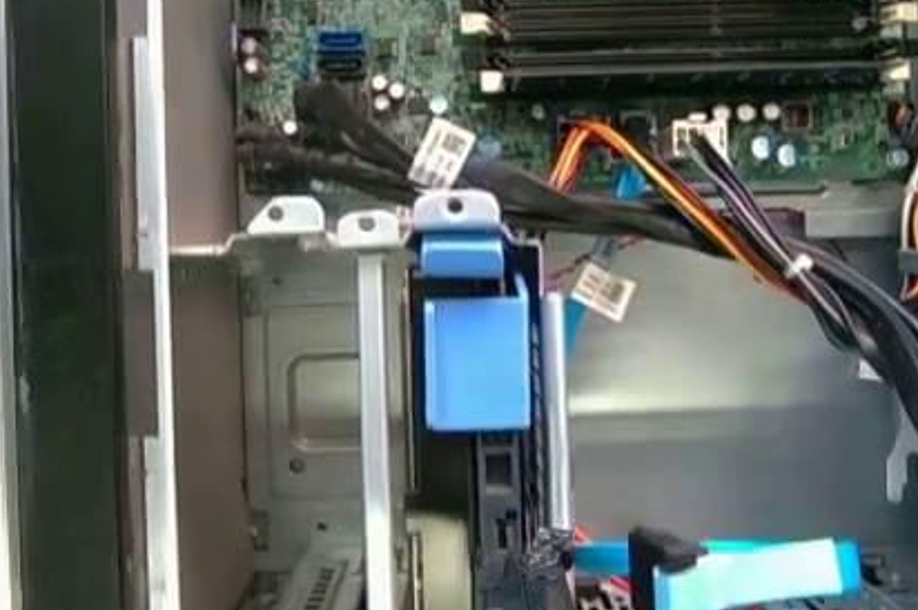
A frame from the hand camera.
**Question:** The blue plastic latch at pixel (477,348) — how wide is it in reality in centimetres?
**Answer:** 2.1 cm

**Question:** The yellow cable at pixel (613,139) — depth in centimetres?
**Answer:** 28.3 cm

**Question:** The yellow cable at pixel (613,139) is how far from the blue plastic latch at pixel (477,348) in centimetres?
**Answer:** 12.7 cm

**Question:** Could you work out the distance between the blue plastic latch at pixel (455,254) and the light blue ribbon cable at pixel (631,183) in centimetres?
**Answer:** 12.2 cm

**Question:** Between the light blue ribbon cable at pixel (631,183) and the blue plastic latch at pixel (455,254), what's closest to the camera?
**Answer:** the blue plastic latch

